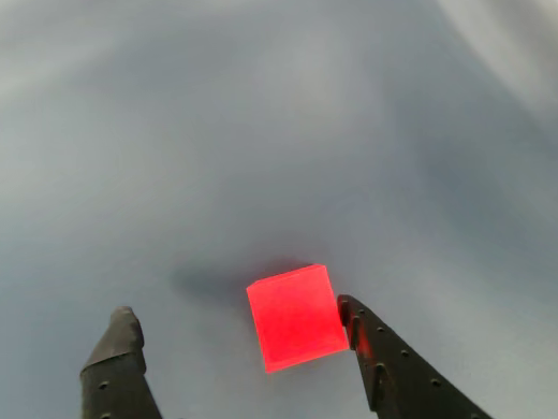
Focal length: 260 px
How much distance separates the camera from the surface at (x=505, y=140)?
Measured from the camera, the surface at (x=505, y=140) is 154 mm away.
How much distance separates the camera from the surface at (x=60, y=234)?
Measured from the camera, the surface at (x=60, y=234) is 158 mm away.
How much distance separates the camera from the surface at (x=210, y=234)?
Measured from the camera, the surface at (x=210, y=234) is 155 mm away.
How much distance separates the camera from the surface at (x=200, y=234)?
Measured from the camera, the surface at (x=200, y=234) is 155 mm away.
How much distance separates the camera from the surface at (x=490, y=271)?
Measured from the camera, the surface at (x=490, y=271) is 143 mm away.
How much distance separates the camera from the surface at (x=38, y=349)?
Measured from the camera, the surface at (x=38, y=349) is 146 mm away.
